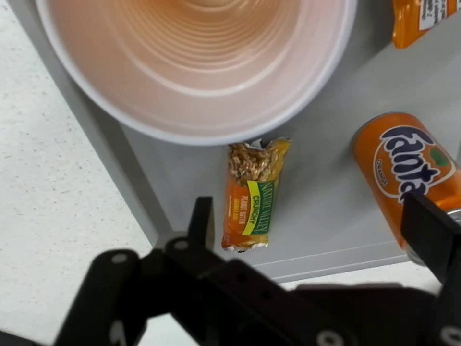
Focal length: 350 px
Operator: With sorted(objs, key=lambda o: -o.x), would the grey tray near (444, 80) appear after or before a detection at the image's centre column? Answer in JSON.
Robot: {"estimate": "before"}
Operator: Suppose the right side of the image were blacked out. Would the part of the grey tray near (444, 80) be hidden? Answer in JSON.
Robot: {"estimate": "yes"}
